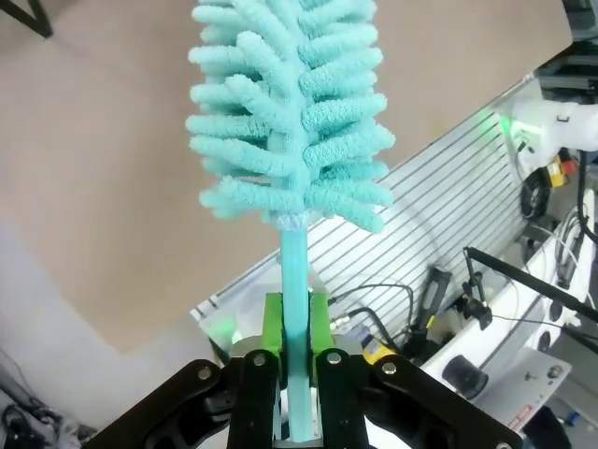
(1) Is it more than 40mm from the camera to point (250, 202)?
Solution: Yes.
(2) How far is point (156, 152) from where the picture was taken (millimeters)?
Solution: Roughly 367mm.
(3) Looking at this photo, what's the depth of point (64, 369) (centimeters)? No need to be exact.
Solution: Roughly 125cm.
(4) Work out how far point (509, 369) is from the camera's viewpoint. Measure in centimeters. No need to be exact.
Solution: Roughly 91cm.
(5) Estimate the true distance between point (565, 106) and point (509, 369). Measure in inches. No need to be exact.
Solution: Roughly 32in.
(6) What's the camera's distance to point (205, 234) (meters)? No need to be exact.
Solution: Roughly 0.42m.
